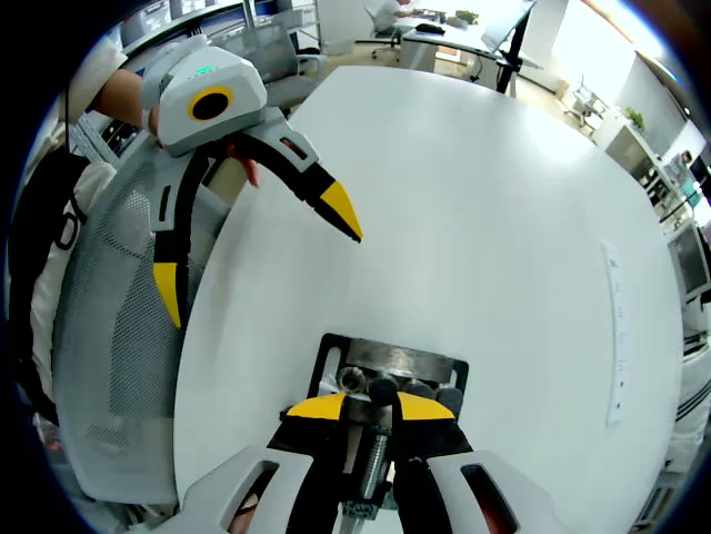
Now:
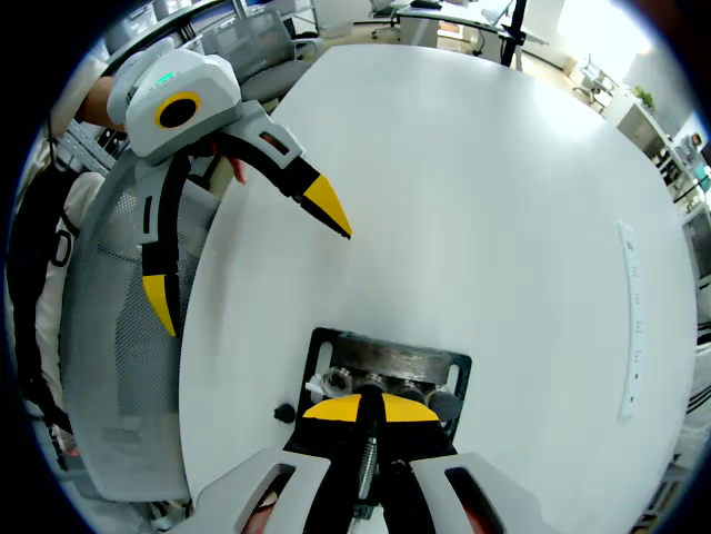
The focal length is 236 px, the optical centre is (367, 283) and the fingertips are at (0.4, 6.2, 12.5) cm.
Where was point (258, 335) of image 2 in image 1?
[265, 338]
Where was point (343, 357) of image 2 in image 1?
[356, 358]
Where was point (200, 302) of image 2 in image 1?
[205, 304]
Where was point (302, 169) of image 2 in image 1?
[319, 175]
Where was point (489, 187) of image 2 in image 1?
[483, 205]
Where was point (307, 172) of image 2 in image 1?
[323, 178]
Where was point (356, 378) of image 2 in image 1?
[368, 377]
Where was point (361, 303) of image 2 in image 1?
[367, 310]
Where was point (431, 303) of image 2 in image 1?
[431, 311]
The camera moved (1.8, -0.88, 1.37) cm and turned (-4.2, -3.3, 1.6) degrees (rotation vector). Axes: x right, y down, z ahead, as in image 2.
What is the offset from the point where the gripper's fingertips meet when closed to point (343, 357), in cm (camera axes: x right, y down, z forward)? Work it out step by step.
Match in image 1: (356, 358)
Lens distortion: small
Corrected for the turn = (356, 358) rotated by (4.2, 3.3, -1.6) degrees = (372, 339)
Shift in x = 372 - 343 = 29 px
Pixels from centre = 372 - 367 = 5 px
Depth = (focal length * move right - pixels from centre * move ahead) / shift = (236 * 1.8 - 5 * 1.37) / 29 = (424.8 - 6.85) / 29 = 417.95 / 29 = 14.4 cm
Right of the camera: about -1.5 cm
Down from the camera: about 4.7 cm
Offset = (right, down, depth) - fingertips = (-1.5, 4.7, 14.4) - (0.4, 6.2, 12.5) = (-1.9, -1.5, 1.9) cm
If I closed now, would that point be between the fingertips? no
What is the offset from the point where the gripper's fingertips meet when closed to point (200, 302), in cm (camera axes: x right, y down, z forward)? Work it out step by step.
Match in image 1: (205, 304)
Lens distortion: too large to triangulate
Depth by eye: about 21.6 cm
Right of the camera: about -18.6 cm
Down from the camera: about 2.0 cm
Offset = (right, down, depth) - fingertips = (-18.6, 2.0, 21.6) - (0.4, 6.2, 12.5) = (-19.0, -4.2, 9.1) cm
If I closed now, would that point be between the fingertips? no
